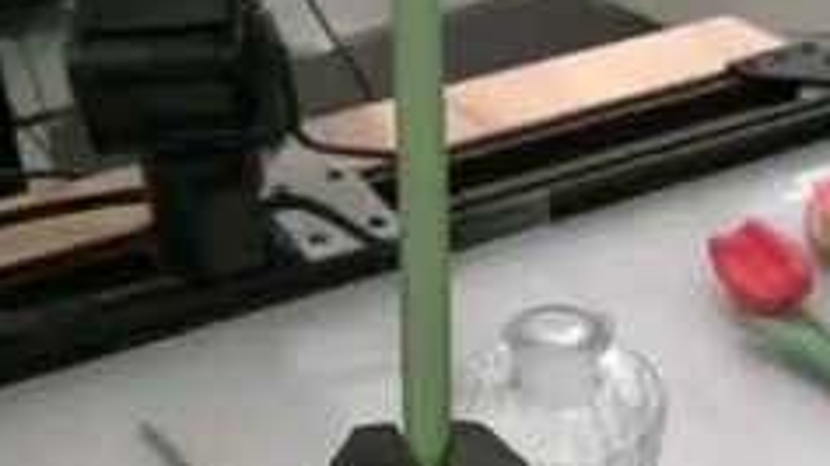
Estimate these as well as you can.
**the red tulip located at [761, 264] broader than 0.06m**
nope

